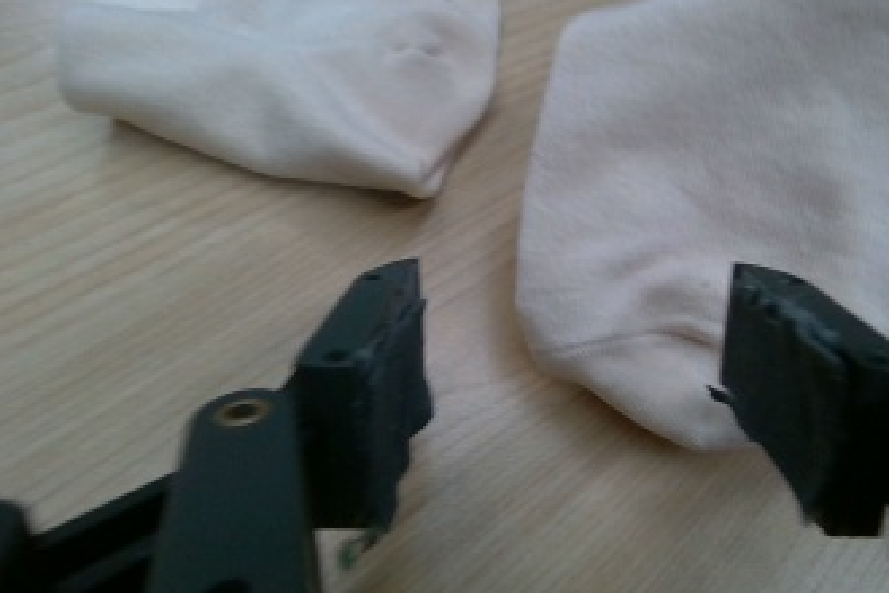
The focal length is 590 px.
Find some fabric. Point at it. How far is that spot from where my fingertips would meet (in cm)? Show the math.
Where the fingertips would meet: at (567, 335), depth ≈ 11.4 cm
Fabric: at (316, 79), depth ≈ 13.2 cm
Ahead = object depth - fingertip depth = 13.2 - 11.4 = 1.8 cm
Right of the fingertips ≈ -5.5 cm
Down from the fingertips ≈ -5.7 cm
Total distance = sqrt(ahead^2 + right^2 + down^2) = sqrt(1.8^2 + (-5.5)^2 + (-5.7)^2) = 8.1 cm
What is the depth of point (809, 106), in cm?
12.6
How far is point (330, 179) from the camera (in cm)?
13.6
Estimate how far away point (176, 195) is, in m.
0.13
